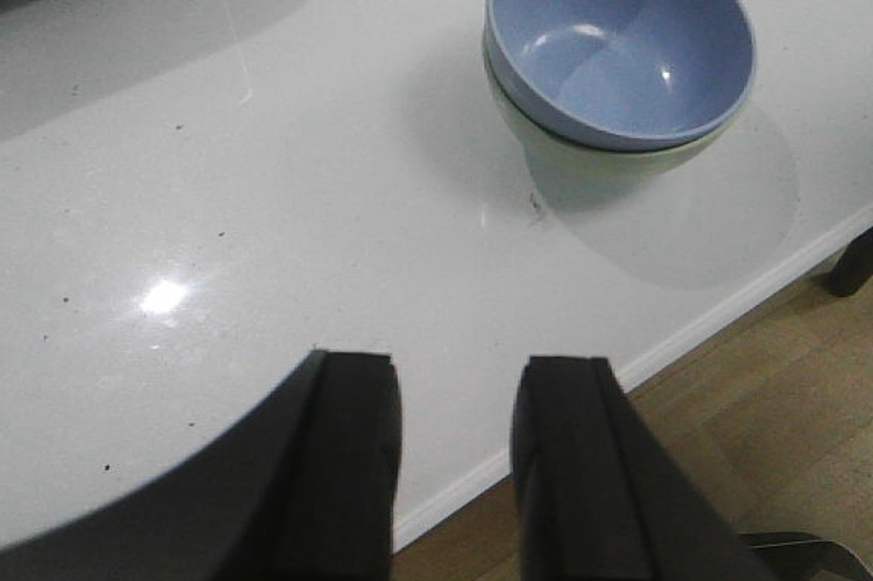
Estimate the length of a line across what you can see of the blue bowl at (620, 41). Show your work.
True span ≈ 13.4 cm
Edges: (485, 34), (752, 34)
Span in pixels = 752 - 485 = 267 px
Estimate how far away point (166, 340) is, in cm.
35.3
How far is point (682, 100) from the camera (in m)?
0.390
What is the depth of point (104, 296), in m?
0.364
